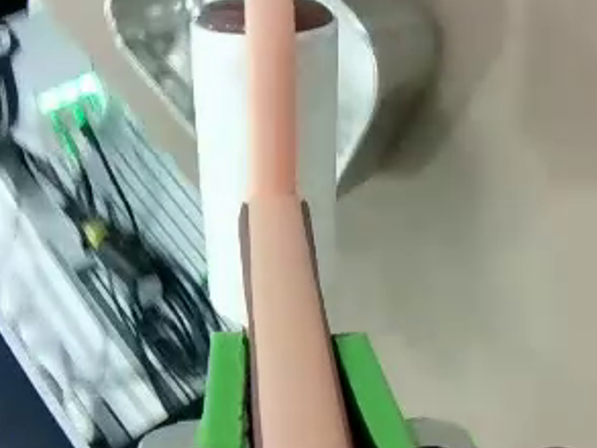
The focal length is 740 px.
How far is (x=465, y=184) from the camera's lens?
1.120 feet

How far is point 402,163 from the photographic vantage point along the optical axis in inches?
14.38

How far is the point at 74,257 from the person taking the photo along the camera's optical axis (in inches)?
43.22

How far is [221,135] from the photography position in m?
0.21

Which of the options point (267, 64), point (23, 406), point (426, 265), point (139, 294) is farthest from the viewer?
point (23, 406)

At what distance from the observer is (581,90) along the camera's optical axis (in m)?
0.28

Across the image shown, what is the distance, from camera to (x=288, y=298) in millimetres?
150

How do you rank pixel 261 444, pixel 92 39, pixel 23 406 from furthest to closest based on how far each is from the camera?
pixel 23 406 > pixel 92 39 > pixel 261 444

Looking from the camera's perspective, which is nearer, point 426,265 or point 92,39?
point 426,265

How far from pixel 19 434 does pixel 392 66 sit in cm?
92.8

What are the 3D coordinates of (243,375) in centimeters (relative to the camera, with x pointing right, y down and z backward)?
(-1.1, 2.9, -14.0)

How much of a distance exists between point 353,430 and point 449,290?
0.837 feet

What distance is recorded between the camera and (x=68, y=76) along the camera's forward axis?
31.98 inches

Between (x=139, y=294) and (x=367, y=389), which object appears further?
(x=139, y=294)

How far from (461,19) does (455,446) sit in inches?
9.05

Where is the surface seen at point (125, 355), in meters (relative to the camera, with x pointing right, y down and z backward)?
(-0.251, 0.192, -1.047)

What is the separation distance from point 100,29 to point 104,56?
0.068 ft

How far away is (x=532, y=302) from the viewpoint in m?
0.34

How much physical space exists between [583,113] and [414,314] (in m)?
0.16

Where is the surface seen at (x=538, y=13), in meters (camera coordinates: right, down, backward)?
(0.096, -0.084, -0.278)

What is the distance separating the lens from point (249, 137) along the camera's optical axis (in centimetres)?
18.5

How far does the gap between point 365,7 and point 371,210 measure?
13.2cm

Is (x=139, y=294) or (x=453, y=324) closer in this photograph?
(x=453, y=324)
